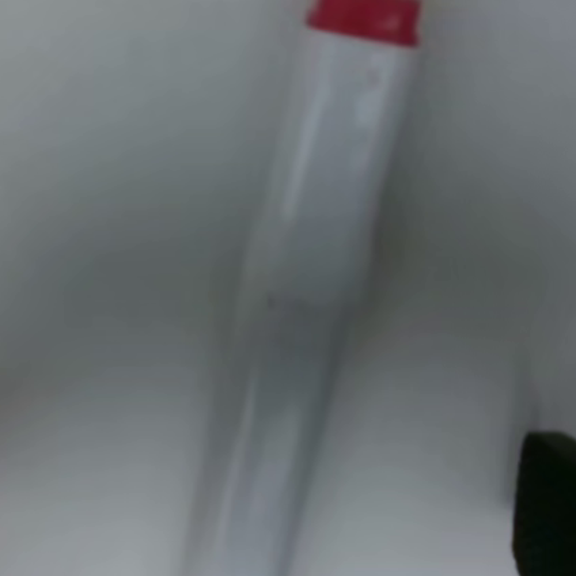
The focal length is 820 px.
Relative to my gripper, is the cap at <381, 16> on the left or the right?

right

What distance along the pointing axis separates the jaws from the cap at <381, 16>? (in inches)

The cap at <381, 16> is 0.5 in ahead.

